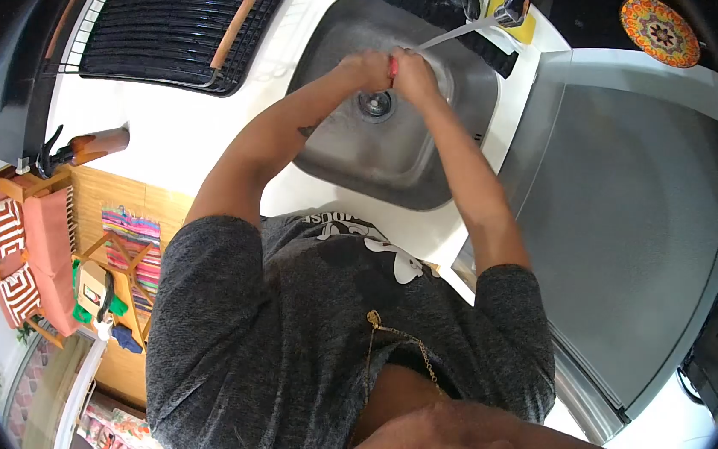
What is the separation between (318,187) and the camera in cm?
45.0

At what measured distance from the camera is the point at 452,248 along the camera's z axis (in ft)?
1.826

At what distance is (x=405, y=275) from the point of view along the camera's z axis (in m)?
0.252

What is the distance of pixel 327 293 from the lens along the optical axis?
20.5cm

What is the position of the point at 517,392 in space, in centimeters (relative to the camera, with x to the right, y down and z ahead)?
(14.2, 14.6, 16.6)

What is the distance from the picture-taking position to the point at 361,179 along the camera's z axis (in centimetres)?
62.9

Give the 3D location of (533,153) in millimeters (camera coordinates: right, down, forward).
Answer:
(398, -170, 490)

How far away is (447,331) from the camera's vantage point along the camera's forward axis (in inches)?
8.31

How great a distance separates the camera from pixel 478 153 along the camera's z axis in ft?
1.132

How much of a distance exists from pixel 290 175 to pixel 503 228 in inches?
13.39

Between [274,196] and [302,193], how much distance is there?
0.167 ft

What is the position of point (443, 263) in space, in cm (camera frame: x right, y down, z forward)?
(18.6, 8.5, 55.4)

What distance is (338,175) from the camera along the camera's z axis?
2.008 feet

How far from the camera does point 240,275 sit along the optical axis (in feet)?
0.580

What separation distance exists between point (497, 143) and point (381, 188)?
28.8cm
